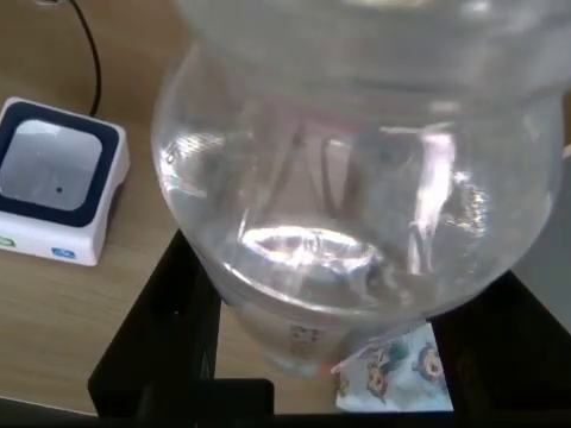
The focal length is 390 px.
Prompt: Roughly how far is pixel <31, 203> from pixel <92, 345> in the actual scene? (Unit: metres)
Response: Best guess: 0.129m.

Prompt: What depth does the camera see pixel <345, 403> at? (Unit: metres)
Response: 0.360m from the camera.

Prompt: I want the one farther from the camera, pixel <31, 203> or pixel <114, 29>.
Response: I'd go with pixel <114, 29>.

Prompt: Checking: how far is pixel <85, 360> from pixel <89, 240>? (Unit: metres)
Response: 0.105m or so.

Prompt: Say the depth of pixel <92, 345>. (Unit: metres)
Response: Somewhere near 0.331m.

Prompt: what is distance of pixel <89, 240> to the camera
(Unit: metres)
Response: Roughly 0.307m from the viewpoint.

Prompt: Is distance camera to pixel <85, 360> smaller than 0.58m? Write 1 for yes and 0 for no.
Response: 1

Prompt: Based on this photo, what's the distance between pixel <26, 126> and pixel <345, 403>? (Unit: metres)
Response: Straight line: 0.365m.

